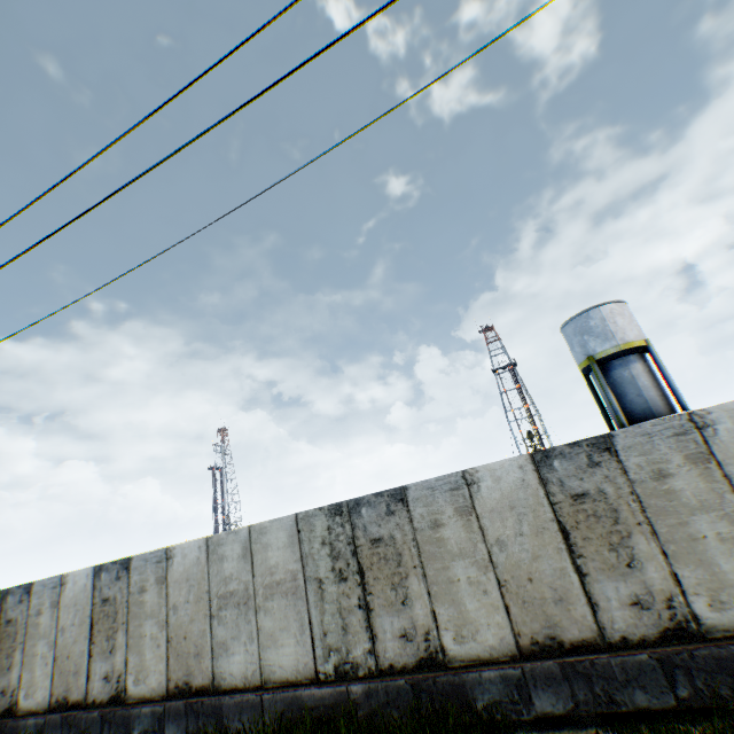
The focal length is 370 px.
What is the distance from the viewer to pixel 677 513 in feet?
18.3

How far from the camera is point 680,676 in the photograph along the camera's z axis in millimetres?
5027

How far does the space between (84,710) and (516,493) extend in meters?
10.8

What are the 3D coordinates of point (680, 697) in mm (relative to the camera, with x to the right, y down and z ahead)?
(4247, 4480, 4969)

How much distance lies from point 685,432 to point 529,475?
8.00 ft

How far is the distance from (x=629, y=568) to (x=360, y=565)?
4.43 metres

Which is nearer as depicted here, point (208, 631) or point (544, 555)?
point (544, 555)

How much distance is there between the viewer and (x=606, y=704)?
5219 millimetres

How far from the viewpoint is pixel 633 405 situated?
21.4m

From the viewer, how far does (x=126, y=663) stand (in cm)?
833

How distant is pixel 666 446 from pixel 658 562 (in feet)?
5.72

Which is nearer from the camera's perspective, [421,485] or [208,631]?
[421,485]

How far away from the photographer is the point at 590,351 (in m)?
23.0

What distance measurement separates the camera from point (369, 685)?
6.38 m

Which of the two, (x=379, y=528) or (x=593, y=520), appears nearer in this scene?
(x=593, y=520)

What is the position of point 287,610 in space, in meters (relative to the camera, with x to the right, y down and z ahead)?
(-1.59, 4.87, 7.33)

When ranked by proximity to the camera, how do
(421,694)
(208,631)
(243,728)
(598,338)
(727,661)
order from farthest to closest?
1. (598,338)
2. (208,631)
3. (243,728)
4. (421,694)
5. (727,661)

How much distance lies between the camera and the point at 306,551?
297 inches

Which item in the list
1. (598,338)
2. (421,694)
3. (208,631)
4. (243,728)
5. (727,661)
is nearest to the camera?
(727,661)

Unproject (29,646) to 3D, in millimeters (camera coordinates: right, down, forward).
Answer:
(-8786, 7265, 9547)

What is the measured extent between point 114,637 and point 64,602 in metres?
2.08

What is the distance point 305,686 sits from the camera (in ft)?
22.2

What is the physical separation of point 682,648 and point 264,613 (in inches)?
276
